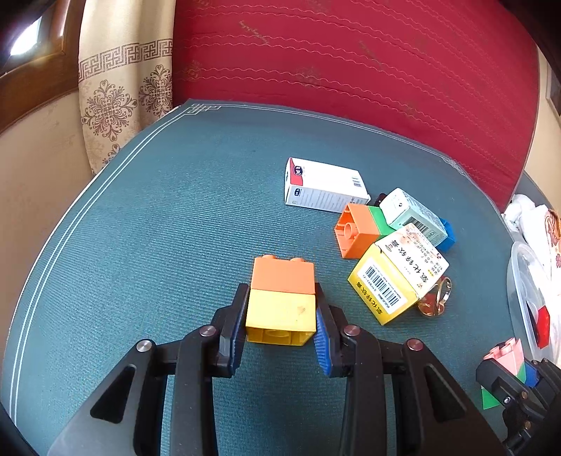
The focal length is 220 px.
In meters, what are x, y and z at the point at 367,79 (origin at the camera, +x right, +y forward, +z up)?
(0.245, 0.426, 0.412)

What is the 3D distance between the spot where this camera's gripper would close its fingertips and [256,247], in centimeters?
3.8

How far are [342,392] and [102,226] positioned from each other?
0.222 m

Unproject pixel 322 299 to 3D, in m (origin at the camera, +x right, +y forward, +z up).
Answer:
(0.022, 0.098, -0.031)

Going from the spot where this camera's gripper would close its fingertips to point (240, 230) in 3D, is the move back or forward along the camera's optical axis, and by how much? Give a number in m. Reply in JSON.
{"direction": "forward", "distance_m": 0.034}

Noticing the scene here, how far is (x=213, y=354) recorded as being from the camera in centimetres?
7.0

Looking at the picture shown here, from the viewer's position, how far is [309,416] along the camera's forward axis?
8.3 centimetres

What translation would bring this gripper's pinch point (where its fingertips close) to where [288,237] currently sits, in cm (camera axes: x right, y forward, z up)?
(0.9, 3.5, 3.2)

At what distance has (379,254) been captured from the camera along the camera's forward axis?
0.113 m

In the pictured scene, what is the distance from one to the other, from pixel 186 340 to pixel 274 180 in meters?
0.178

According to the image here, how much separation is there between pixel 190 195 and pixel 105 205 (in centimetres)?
9.5

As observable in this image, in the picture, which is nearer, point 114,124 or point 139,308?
point 139,308

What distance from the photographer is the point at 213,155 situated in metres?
0.238

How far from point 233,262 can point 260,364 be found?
7.0 centimetres

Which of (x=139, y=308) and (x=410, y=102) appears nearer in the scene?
(x=139, y=308)

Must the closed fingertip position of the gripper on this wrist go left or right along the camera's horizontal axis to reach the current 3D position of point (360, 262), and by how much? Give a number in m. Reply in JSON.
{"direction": "right", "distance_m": 0.053}

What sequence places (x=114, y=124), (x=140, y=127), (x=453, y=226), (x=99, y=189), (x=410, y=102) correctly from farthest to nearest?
(x=410, y=102) → (x=140, y=127) → (x=114, y=124) → (x=453, y=226) → (x=99, y=189)

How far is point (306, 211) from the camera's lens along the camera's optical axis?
0.623 ft

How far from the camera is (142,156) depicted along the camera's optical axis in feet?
0.749

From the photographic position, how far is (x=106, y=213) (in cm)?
15.7

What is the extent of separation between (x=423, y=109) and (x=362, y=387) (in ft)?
2.366

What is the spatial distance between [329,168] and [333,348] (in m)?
0.169

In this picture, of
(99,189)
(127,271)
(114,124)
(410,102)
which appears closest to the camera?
(127,271)

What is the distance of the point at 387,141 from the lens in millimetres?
390

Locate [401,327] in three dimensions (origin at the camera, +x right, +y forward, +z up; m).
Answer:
(0.088, 0.123, -0.065)

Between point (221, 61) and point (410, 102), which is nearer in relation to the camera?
point (221, 61)

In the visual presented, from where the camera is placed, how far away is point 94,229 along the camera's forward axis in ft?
0.469
